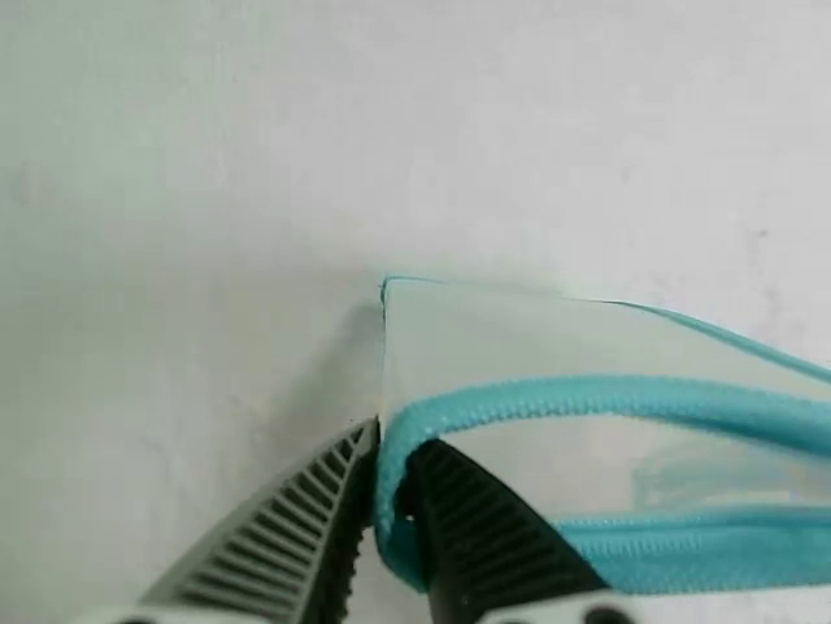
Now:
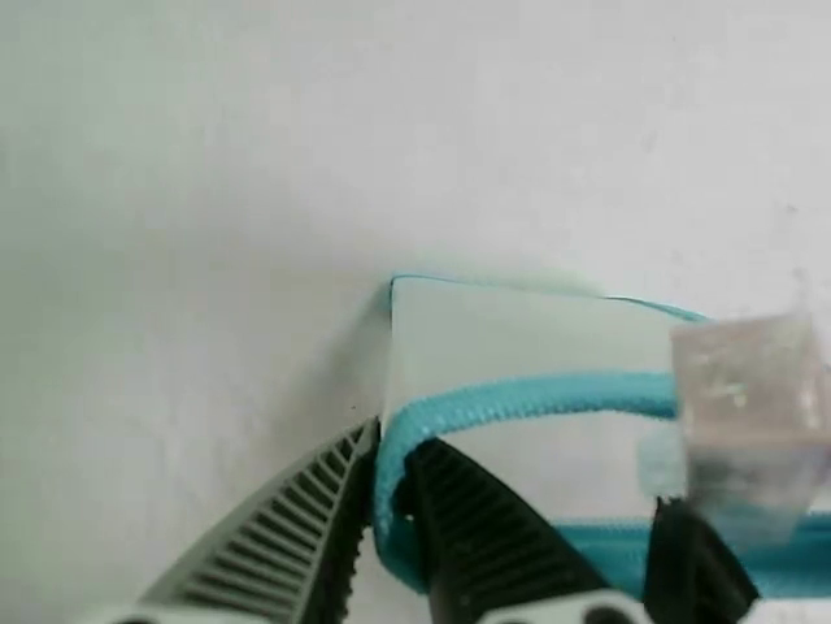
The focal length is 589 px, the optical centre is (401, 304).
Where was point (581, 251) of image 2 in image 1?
[563, 260]
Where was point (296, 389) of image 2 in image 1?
[290, 392]
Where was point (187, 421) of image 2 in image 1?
[182, 425]
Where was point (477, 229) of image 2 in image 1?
[464, 238]
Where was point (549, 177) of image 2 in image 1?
[531, 190]
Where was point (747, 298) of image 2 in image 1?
[721, 305]
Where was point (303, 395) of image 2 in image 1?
[297, 399]
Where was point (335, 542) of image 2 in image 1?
on the gripper
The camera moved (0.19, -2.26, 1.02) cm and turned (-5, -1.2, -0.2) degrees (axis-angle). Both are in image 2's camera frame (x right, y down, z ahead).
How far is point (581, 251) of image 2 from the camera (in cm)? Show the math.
Match in image 1: (563, 260)
Lens distortion: small
Corrected for the turn = (563, 260) rotated by (5, 1.2, 0.2) degrees = (578, 208)
Shift in y = 208 − 251 = -43 px
Pixels from centre = 208 − 304 = -96 px
Depth = (focal length × move down − pixels from centre × move ahead) ÷ shift = (589 × (-2.26) − (-96) × 1.02) ÷ (-43) = (-1331.14 − (-97.92)) ÷ (-43) = -1233.22 ÷ (-43) = 28.7 cm
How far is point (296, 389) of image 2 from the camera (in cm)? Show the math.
Match in image 1: (290, 392)
Lens distortion: small
Corrected for the turn = (290, 392) rotated by (5, 1.2, 0.2) degrees = (303, 339)
Shift in y = 339 − 389 = -50 px
Pixels from centre = 339 − 304 = 35 px
Depth = (focal length × move down − pixels from centre × move ahead) ÷ shift = (589 × (-2.26) − 35 × 1.02) ÷ (-50) = (-1331.14 − 35.7) ÷ (-50) = -1366.84 ÷ (-50) = 27.3 cm
